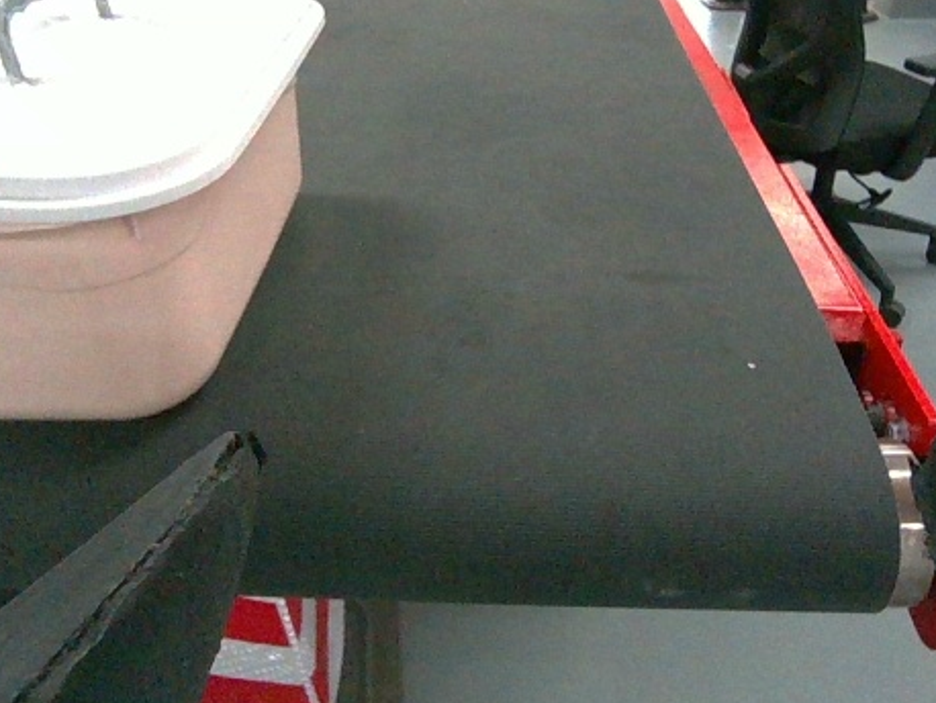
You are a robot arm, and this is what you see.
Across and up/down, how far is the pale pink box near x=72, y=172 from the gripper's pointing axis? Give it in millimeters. To center the pale pink box near x=72, y=172 on the tool axis, the gripper moves 183 millimeters to the left and 56 millimeters down.
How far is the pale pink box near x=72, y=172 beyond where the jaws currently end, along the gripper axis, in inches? In the gripper's forward direction, the gap from the tips to the pale pink box near x=72, y=172 measures 8.5 inches.
